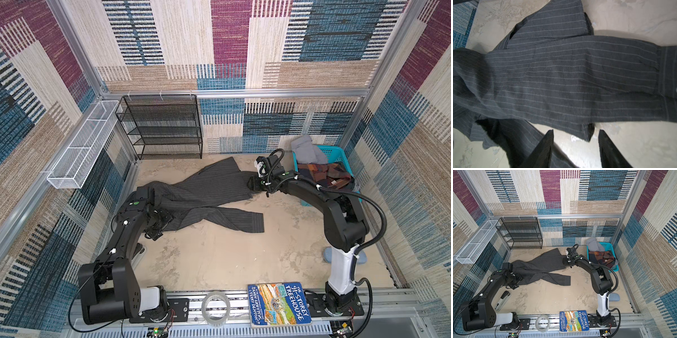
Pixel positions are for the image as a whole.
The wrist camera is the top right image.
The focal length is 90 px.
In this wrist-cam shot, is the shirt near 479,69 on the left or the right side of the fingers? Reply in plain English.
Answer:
To center on the shirt near 479,69, the arm must translate left.
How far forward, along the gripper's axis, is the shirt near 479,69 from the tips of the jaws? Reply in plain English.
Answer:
The forward distance from the fingertips along the gripper's pointing direction to the shirt near 479,69 is 7.9 in.
